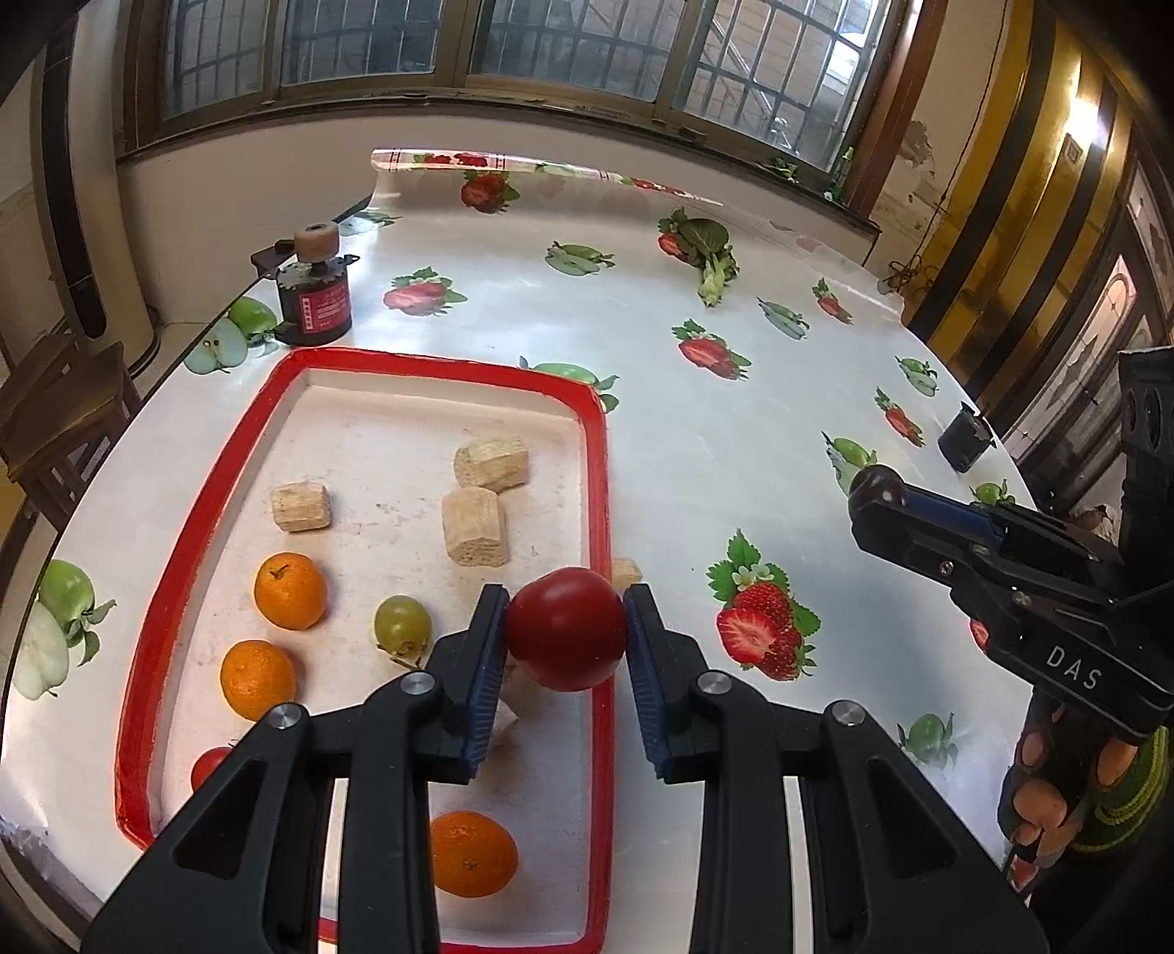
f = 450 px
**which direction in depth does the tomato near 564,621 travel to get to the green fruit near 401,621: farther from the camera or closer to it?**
farther

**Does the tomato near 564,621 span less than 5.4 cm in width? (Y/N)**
Y

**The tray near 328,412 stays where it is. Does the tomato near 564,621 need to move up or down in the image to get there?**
up

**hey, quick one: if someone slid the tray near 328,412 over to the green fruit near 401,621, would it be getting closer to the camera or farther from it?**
closer

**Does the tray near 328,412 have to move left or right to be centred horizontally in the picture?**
right

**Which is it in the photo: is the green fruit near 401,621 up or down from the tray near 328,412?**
down

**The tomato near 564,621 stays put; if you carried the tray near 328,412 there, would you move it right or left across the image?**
right

